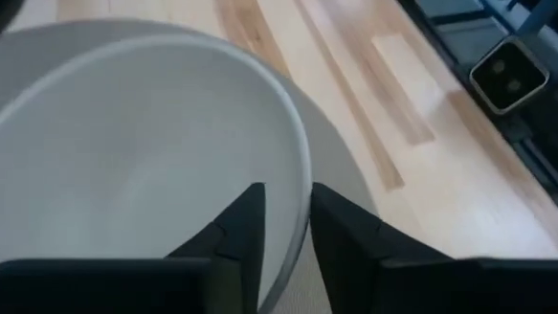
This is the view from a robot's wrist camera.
How far forward, along the gripper's axis, is the white bowl at (124, 161) from the tips of the jaws? 4.3 cm
